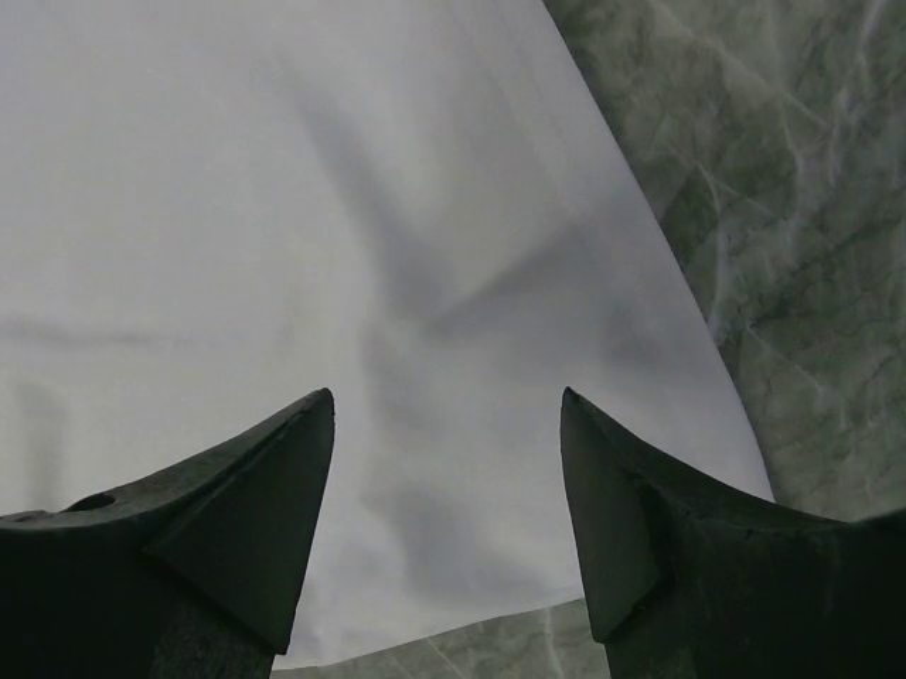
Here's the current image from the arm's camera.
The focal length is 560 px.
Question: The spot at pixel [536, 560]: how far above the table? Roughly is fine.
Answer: It's 0 inches up.

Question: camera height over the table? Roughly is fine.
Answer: It's 6 inches up.

